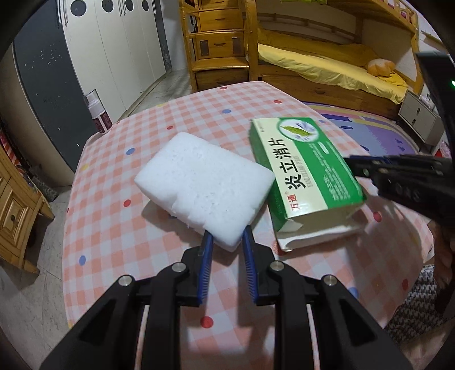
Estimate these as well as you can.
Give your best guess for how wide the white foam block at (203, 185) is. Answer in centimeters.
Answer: The real-world width of the white foam block at (203, 185) is close to 6.9 cm.
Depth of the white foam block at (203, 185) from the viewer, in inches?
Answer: The distance between the lens and the white foam block at (203, 185) is 5.0 in.
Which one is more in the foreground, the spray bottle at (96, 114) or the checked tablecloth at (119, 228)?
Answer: In this photo, of the spray bottle at (96, 114) and the checked tablecloth at (119, 228), the one closer to the camera is the checked tablecloth.
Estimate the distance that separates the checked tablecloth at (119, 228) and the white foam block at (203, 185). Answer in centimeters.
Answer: The estimated distance from the white foam block at (203, 185) to the checked tablecloth at (119, 228) is 10.2 cm.
